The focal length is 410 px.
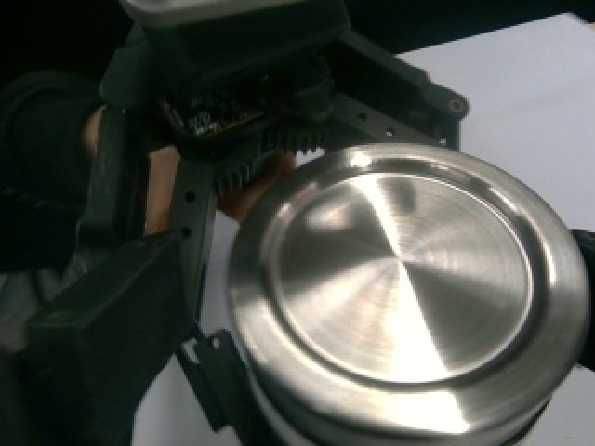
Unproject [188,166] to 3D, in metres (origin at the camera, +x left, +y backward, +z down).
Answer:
(0.030, -0.114, -0.016)

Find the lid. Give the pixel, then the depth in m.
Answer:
(406, 279), 0.073 m

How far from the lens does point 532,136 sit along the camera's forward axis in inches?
13.18

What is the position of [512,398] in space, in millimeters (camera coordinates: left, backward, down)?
(-32, -58, 27)

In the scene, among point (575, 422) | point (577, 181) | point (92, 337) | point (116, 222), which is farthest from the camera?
point (577, 181)

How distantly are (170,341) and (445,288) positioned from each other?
5.3 cm

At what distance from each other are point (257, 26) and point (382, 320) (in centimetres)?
6.3

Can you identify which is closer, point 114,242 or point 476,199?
point 476,199

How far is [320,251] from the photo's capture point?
7.8cm

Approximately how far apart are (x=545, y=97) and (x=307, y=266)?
39.4cm

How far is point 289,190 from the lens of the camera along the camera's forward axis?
0.275 feet

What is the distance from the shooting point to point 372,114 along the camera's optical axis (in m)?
0.126

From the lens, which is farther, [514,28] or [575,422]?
[514,28]

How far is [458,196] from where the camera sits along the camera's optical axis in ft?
0.262

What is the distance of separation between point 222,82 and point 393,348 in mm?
69

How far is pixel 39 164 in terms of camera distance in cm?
22.7

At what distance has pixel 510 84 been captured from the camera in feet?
1.274

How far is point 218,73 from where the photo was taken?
0.089 metres
